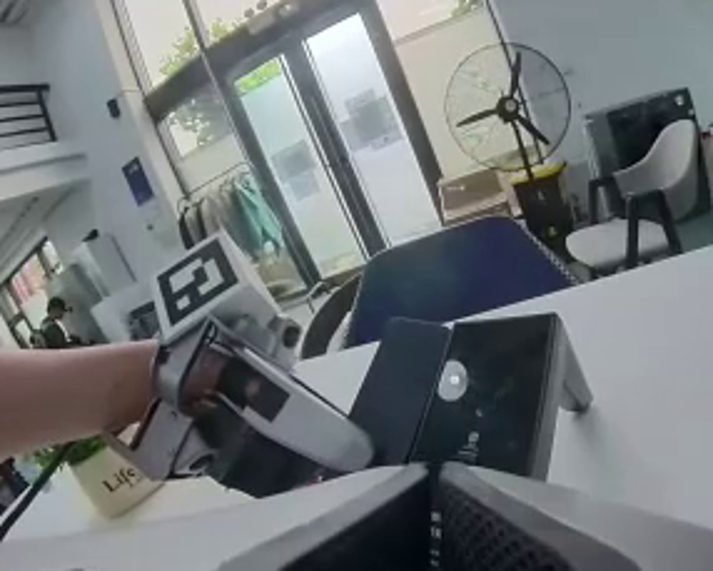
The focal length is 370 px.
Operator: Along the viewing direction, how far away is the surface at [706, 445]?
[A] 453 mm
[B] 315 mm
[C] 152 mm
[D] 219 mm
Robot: [C] 152 mm
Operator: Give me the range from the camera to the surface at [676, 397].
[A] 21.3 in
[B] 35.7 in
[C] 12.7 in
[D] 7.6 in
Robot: [D] 7.6 in
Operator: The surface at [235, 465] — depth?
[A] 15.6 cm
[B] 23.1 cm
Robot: [B] 23.1 cm
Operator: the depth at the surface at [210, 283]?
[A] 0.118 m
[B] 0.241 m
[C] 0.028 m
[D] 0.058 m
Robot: [B] 0.241 m
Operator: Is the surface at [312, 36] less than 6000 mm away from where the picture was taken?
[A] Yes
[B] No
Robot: [A] Yes
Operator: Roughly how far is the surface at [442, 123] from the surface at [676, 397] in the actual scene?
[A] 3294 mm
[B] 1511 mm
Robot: [A] 3294 mm
